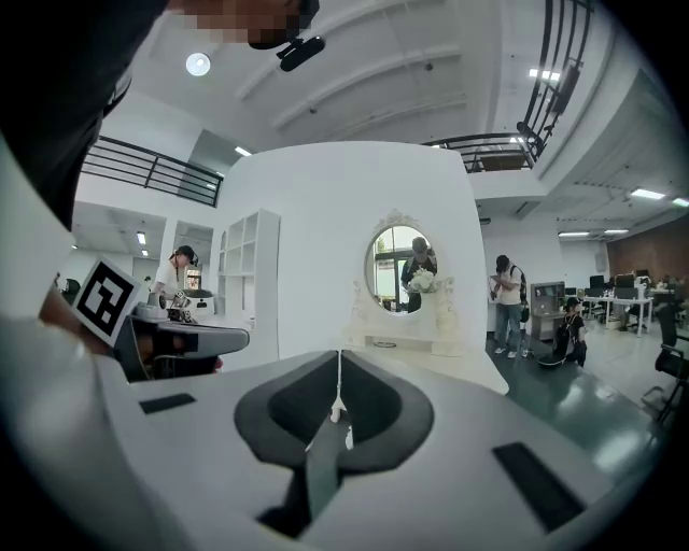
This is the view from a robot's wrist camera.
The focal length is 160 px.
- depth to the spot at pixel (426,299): 0.78 m
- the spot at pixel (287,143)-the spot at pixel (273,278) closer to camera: the spot at pixel (273,278)
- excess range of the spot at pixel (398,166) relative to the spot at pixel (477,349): 0.31 m
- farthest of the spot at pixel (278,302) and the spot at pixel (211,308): the spot at pixel (211,308)
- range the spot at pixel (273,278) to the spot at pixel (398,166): 1.41 m
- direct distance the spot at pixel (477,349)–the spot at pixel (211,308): 3.11 m
